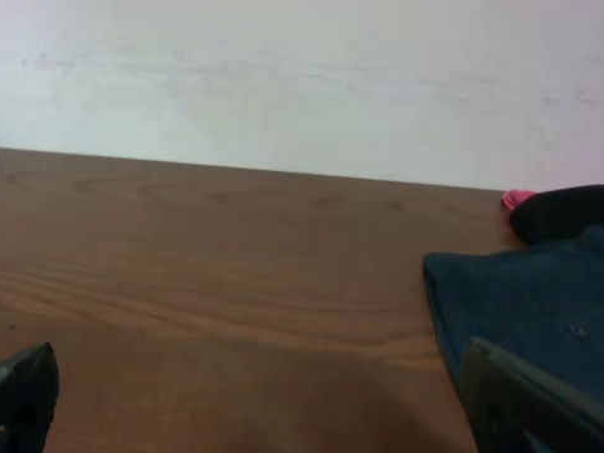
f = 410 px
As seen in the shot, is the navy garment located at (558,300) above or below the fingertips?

above

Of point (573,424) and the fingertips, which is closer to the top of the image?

the fingertips

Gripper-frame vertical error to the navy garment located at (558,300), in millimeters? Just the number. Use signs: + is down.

131

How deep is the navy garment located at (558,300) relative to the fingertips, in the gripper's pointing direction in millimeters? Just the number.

218

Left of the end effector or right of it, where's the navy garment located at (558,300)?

right

